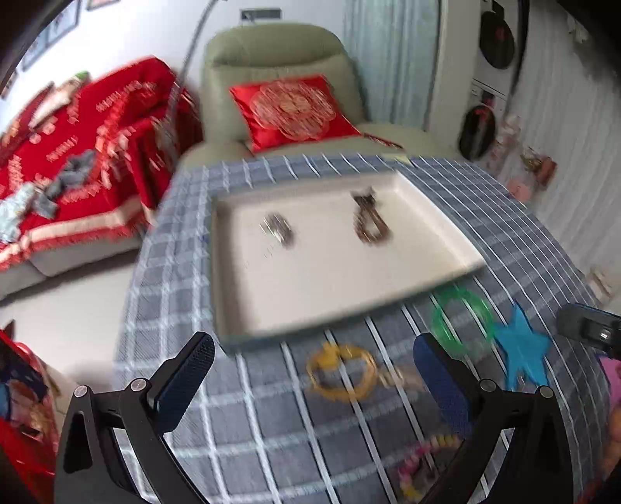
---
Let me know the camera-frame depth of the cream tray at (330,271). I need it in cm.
~24.4cm

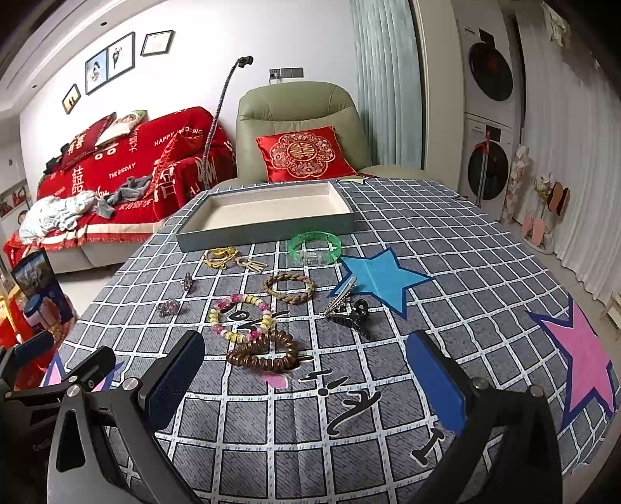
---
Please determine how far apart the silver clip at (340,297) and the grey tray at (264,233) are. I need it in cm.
~17.1cm

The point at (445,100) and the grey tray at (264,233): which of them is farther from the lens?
the point at (445,100)

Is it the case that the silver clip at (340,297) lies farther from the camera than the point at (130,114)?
no

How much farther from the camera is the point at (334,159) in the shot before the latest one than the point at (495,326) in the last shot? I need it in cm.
25.6cm

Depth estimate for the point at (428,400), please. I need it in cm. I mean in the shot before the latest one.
~15.9cm

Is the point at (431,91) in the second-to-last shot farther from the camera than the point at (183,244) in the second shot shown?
yes

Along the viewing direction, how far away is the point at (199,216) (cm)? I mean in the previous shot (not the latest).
~31.2cm

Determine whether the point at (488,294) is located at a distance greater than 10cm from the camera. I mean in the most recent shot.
yes

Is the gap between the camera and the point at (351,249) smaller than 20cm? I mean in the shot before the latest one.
no

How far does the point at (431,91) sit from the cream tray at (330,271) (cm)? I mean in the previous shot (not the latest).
~112.1cm

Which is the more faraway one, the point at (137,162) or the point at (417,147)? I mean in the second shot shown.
the point at (137,162)

